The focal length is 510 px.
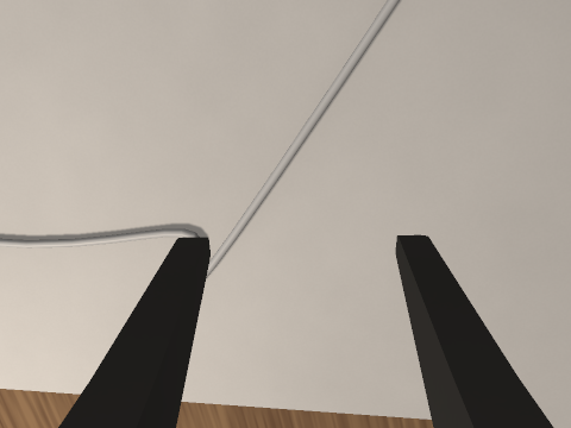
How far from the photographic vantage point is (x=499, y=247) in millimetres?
177

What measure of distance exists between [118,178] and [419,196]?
110 mm

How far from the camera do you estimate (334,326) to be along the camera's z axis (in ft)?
0.649

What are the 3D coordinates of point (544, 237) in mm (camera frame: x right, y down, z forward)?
(90, 8, 173)

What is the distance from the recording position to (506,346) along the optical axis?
7.45 inches

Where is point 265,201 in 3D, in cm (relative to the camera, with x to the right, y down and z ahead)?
(-0.7, -0.5, 18.5)

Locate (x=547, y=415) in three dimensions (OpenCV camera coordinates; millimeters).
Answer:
(103, 79, 196)

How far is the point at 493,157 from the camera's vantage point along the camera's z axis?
168 millimetres

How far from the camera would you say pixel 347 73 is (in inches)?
6.43

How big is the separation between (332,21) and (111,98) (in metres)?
0.081

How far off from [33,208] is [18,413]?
0.340 feet

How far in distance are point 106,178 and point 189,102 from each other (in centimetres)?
4.4

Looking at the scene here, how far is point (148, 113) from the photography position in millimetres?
182

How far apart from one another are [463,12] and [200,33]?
8.4 centimetres

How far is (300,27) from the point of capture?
16.4cm

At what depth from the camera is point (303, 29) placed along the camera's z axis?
0.538 feet

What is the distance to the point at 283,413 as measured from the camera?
0.707ft
